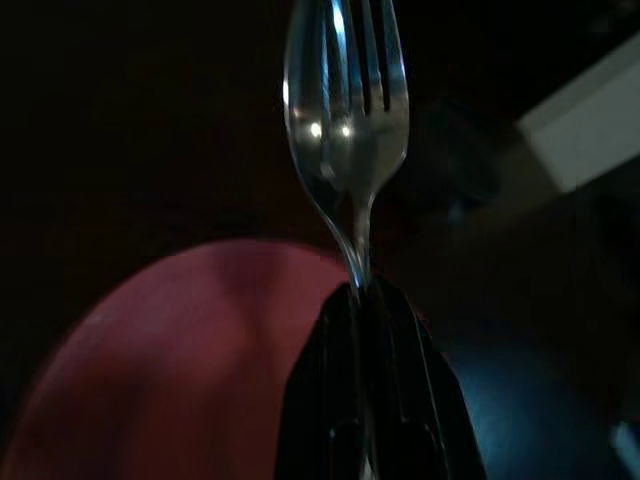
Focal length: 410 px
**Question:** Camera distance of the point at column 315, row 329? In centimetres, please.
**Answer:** 8.8 centimetres

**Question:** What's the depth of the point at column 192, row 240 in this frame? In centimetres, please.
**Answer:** 21.9 centimetres

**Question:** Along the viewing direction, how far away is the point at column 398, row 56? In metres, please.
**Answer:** 0.118 metres

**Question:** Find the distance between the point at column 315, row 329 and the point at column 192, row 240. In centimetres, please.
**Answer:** 14.9 centimetres

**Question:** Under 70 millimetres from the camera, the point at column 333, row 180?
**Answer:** Nope

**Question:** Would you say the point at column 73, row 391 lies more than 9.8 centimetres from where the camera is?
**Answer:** Yep

